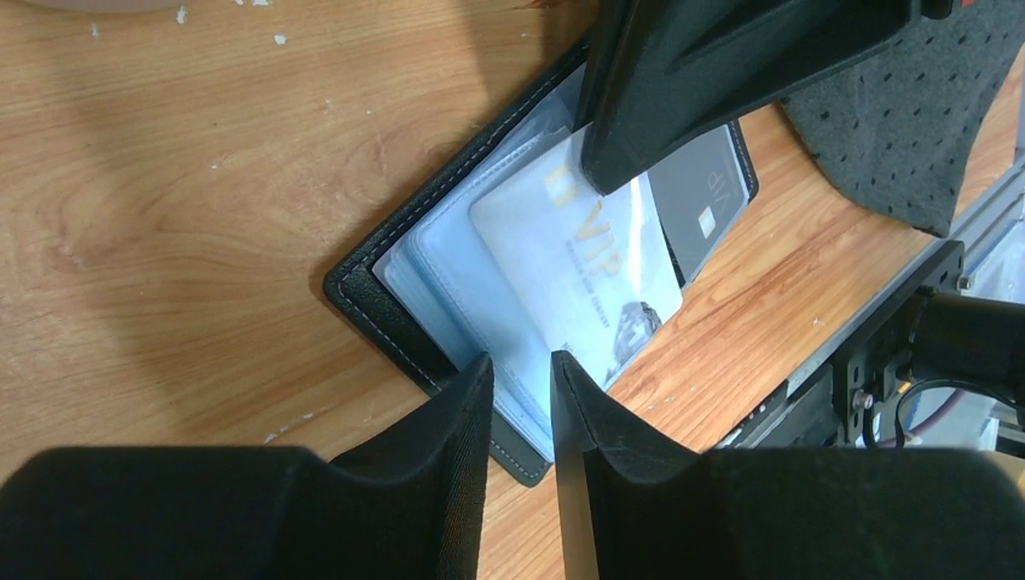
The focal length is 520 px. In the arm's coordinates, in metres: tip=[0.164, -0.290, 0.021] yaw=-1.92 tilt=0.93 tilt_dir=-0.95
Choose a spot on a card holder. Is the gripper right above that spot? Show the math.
Card holder: at (357, 293)
Going straight down, the gripper lands at: (507, 355)
Offset right in the picture ≈ -0.043 m
Offset up in the picture ≈ 0.022 m
Picture right, in the arm's axes = (cos(yaw), sin(yaw)) = (cos(-1.92), sin(-1.92)) = (-0.342, -0.940)
Picture up, in the arm's axes = (-sin(yaw), cos(yaw)) = (0.940, -0.342)
Move = offset right * picture right + offset up * picture up = -0.043 * (-0.342, -0.940) + 0.022 * (0.940, -0.342) = (0.035, 0.033) m
Goal = tip + move = (0.164, -0.290) + (0.035, 0.033) = (0.199, -0.257) m
Length of the move = sqrt(0.035^2 + 0.033^2) = 0.048 m
Lined up (within 0.02 m)? 0.048 >= 0.02, so no
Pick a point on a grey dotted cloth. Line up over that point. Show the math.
Grey dotted cloth: at (887, 120)
Going straight down, the gripper lands at: (507, 355)
Offset right in the picture ≈ 0.247 m
Offset up in the picture ≈ 0.096 m
Picture right, in the arm's axes = (cos(yaw), sin(yaw)) = (cos(-1.92), sin(-1.92)) = (-0.342, -0.940)
Picture up, in the arm's axes = (-sin(yaw), cos(yaw)) = (0.940, -0.342)
Move = offset right * picture right + offset up * picture up = 0.247 * (-0.342, -0.940) + 0.096 * (0.940, -0.342) = (0.006, -0.265) m
Goal = tip + move = (0.164, -0.290) + (0.006, -0.265) = (0.170, -0.555) m
Length of the move = sqrt(0.006^2 + (-0.265)^2) = 0.265 m
Lined up before the move (within 0.02 m)? 0.265 >= 0.02, so no
